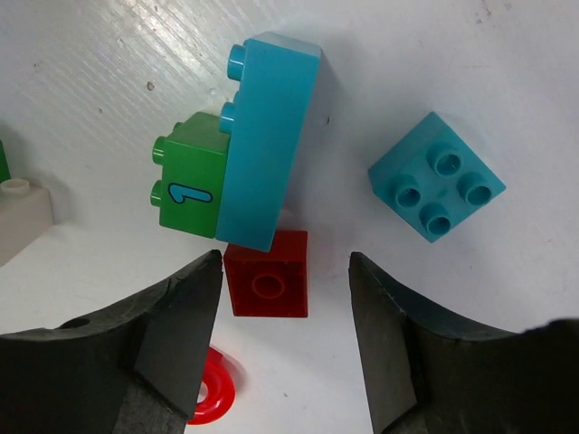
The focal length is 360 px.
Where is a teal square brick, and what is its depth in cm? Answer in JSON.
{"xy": [435, 188], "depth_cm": 11.8}
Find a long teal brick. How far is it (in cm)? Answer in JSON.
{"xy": [269, 136], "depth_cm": 10.0}
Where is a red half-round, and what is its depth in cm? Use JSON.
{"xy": [213, 399], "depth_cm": 20.0}
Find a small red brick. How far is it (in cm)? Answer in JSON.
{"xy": [267, 287], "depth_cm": 14.3}
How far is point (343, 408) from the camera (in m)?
0.22
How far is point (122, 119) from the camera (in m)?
0.13
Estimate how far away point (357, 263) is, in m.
0.13
